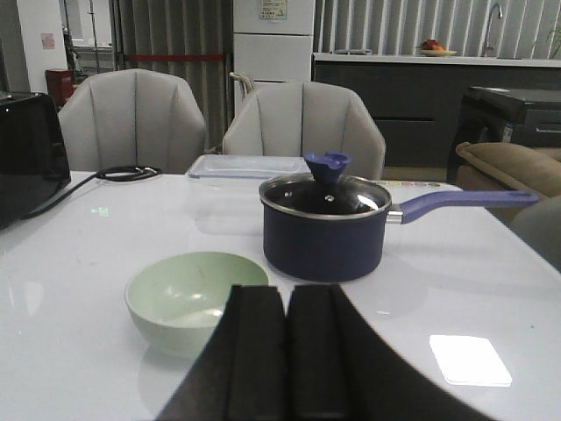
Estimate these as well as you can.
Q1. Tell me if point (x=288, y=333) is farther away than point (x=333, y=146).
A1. No.

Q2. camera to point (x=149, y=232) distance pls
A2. 66.1 cm.

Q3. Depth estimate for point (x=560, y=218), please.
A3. 66.6 cm.

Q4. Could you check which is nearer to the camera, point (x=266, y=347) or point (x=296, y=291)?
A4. Point (x=266, y=347).

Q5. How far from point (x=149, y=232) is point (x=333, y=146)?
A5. 81.0 cm.

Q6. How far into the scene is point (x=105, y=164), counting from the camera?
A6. 156.6 cm.

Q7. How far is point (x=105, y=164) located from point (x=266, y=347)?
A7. 160.8 cm.

